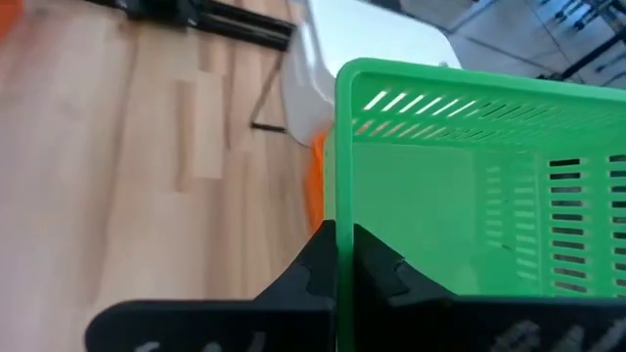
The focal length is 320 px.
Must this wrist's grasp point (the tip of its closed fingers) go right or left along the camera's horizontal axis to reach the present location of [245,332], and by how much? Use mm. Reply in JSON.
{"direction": "left", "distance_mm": 18}

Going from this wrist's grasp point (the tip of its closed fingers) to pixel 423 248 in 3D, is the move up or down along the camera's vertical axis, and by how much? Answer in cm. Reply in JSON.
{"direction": "down", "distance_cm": 2.2}

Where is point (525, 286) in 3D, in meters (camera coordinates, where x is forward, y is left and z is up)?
(0.193, -0.131, -0.066)

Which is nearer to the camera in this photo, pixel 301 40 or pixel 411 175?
pixel 411 175

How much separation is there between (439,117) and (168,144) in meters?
0.41

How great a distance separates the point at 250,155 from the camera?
50.2cm

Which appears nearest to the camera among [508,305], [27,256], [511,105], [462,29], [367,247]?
[508,305]

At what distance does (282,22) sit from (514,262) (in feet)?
2.07

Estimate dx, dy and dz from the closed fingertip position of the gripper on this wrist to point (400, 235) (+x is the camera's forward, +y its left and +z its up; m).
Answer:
(0.073, -0.040, -0.014)

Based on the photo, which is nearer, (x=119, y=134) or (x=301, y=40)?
(x=301, y=40)

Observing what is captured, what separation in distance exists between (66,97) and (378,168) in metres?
0.45

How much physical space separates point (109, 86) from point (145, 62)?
0.246 feet

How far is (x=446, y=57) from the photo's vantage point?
0.39 metres

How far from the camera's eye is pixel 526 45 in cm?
341.3

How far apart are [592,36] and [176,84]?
3.79 m

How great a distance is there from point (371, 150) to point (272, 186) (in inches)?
12.81

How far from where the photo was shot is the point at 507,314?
0.04 m

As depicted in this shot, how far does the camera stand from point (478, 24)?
332.2 cm

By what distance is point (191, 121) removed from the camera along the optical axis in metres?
0.49

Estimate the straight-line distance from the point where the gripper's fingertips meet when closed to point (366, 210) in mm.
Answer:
73

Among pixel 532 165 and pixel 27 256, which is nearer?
pixel 532 165

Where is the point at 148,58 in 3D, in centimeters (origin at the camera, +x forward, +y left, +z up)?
(50.8, 26.4, 19.3)

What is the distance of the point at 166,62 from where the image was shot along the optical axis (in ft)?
1.70

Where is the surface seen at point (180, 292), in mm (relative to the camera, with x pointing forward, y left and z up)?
(373, 155, -135)

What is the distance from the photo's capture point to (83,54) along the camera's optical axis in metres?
0.46

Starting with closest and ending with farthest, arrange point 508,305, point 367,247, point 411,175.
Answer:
point 508,305 → point 367,247 → point 411,175

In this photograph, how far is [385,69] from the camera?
107 mm
